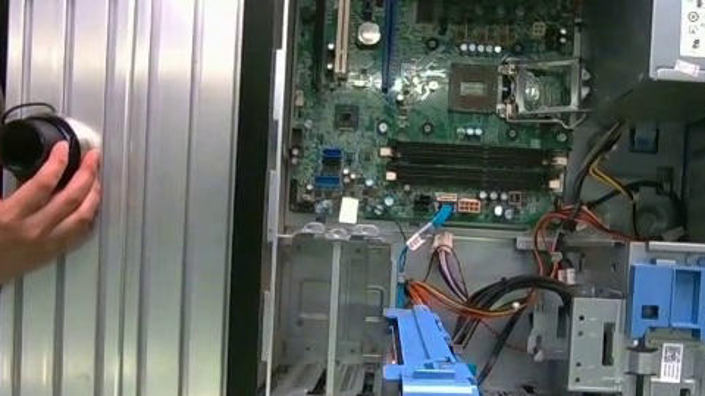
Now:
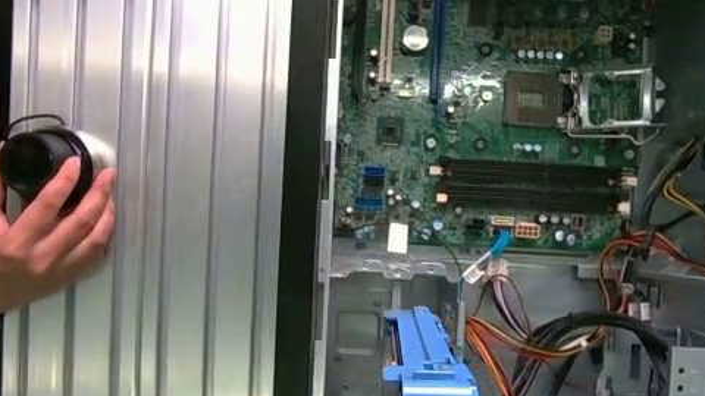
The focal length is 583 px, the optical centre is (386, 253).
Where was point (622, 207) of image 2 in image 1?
[553, 184]
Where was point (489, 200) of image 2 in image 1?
[435, 178]
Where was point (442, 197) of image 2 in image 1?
[391, 175]
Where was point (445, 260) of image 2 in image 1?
[393, 232]
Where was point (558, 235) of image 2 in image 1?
[497, 210]
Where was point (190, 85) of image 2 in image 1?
[168, 76]
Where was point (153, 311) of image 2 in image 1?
[135, 281]
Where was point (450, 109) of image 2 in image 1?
[400, 97]
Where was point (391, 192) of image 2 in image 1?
[346, 172]
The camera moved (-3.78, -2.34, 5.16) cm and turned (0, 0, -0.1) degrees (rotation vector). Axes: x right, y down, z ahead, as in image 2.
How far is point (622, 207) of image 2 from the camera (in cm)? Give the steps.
In image 1: (553, 184)
Lens distortion: small
With the camera's turn undone = (553, 184) rotated by (0, 0, 0.1) degrees = (553, 184)
Disparity in x = 553 − 622 = -69 px
Pixels from centre = 553 − 386 = 167 px
Depth = (focal length × move right − pixels from centre × move ahead) / disparity = (583 × (-3.78) − 167 × 5.16) / (-69) = (-2203.74 − 861.72) / (-69) = -3065.46 / (-69) = 44.4 cm
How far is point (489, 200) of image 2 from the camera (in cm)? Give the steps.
In image 1: (435, 178)
Lens distortion: small
With the camera's turn undone = (435, 178) rotated by (0, 0, 0.1) degrees = (435, 178)
Disparity in x = 435 − 489 = -54 px
Pixels from centre = 435 − 386 = 49 px
Depth = (focal length × move right − pixels from centre × move ahead) / disparity = (583 × (-3.78) − 49 × 5.16) / (-54) = (-2203.74 − 252.84) / (-54) = -2456.58 / (-54) = 45.5 cm
